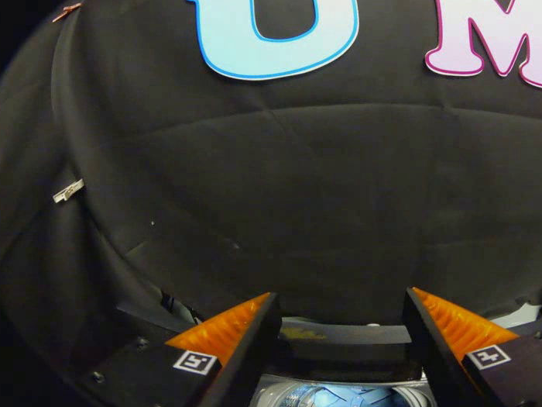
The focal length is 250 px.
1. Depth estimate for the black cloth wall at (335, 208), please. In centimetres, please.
50.8
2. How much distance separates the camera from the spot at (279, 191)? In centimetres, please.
51.9
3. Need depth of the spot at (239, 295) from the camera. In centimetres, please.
76.0
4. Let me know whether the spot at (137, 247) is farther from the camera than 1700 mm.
no
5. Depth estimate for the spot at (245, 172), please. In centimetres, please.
51.4
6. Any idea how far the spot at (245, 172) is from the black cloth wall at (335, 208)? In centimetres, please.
20.4
